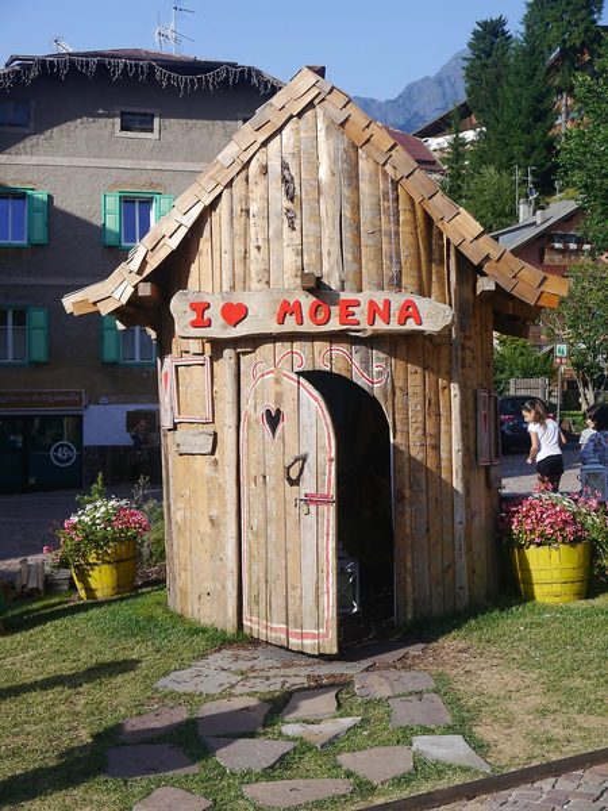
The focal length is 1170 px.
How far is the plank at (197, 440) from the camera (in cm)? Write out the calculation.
Edges: (175, 442), (215, 442)
Real size ≈ 26.2 cm
Size in pixels = 215 − 175 = 40 px
Distance = focal length × real size / size in pixels = 1170 × 26.2 / 40 = 766.4 cm
